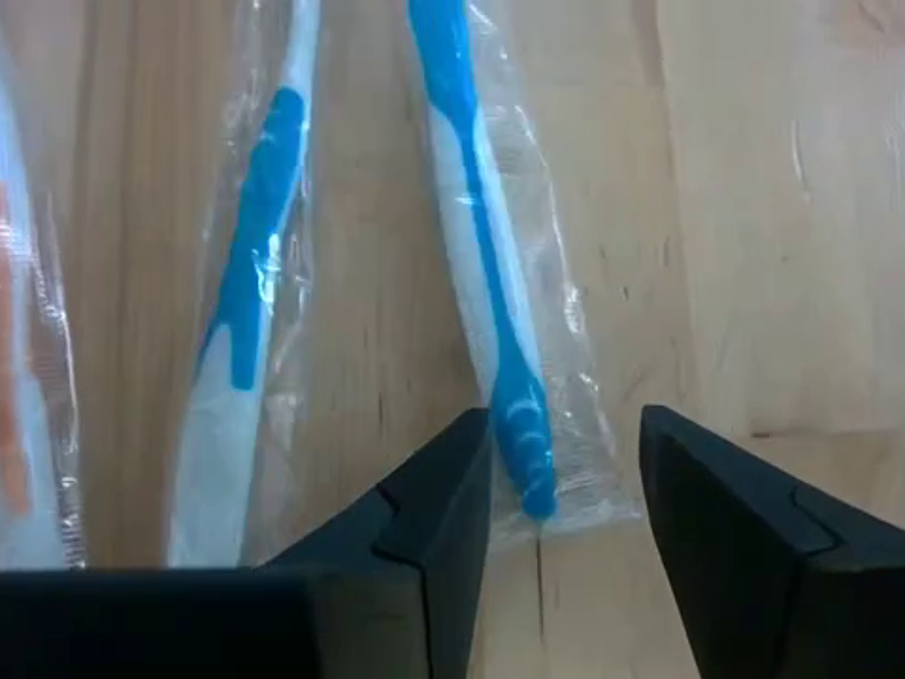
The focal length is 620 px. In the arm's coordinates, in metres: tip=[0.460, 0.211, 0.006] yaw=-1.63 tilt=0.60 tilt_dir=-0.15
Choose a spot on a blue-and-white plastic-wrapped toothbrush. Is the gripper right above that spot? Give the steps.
Blue-and-white plastic-wrapped toothbrush: at (481, 264)
Where the gripper would land: (572, 441)
Gap right in the image ≈ -0.017 m
Gap up in the image ≈ 0.032 m
Image right, in the arm's axes = (cos(yaw), sin(yaw)) = (cos(-1.63), sin(-1.63)) = (-0.059, -0.998)
Image up, in the arm's axes = (-sin(yaw), cos(yaw)) = (0.998, -0.059)
Move = gap right * image right + gap up * image up = -0.017 * (-0.059, -0.998) + 0.032 * (0.998, -0.059) = (0.033, 0.015) m
Target = tip + move = (0.460, 0.211) + (0.033, 0.015) = (0.493, 0.226) m
Distance to move = sqrt(0.033^2 + 0.015^2) = 0.036 m
Lined up (within 0.02 m)? 0.036 >= 0.02, so no
